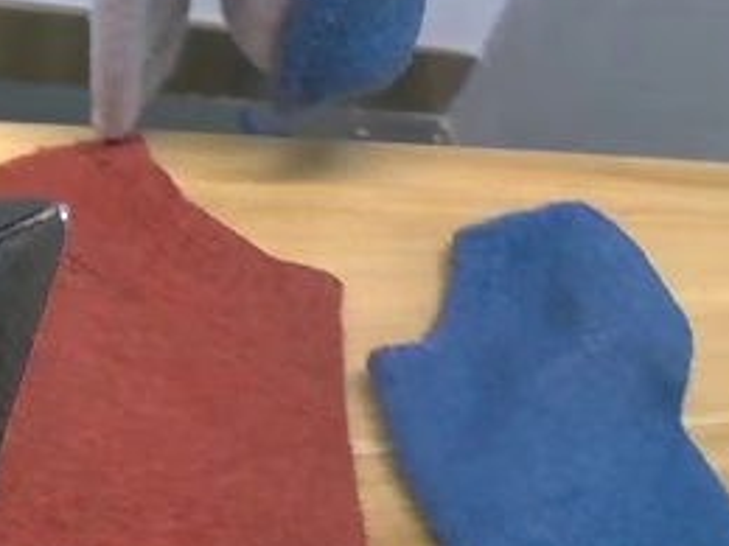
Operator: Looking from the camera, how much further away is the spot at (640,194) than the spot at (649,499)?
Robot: 97 mm.
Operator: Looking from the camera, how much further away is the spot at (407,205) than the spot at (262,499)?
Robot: 87 mm.
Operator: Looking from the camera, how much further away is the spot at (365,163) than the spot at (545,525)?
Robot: 83 mm.
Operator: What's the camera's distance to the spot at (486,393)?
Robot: 283 mm.
